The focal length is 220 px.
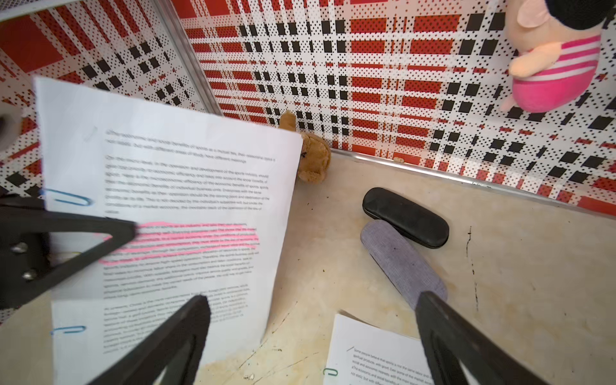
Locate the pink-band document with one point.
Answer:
(186, 187)

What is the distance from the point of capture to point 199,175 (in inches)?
8.10

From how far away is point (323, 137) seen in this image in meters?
0.662

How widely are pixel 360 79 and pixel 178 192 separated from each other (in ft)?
1.440

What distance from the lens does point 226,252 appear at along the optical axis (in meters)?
0.244

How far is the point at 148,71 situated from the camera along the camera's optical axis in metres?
0.576

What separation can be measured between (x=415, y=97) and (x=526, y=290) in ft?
1.217

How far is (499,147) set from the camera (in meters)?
0.452

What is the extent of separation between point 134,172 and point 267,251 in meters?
0.155

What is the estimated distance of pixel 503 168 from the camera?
477 millimetres

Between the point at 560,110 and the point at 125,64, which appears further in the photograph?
the point at 125,64

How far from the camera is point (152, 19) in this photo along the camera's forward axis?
1.824ft

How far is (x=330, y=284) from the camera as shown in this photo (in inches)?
14.87

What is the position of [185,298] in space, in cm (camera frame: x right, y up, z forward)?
(-13.8, -11.3, 23.8)

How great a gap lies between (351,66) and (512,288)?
1.567ft

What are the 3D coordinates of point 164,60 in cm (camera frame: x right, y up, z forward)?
(-41.0, 33.7, 60.6)

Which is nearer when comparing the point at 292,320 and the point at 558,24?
the point at 558,24

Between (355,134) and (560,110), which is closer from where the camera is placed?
(560,110)
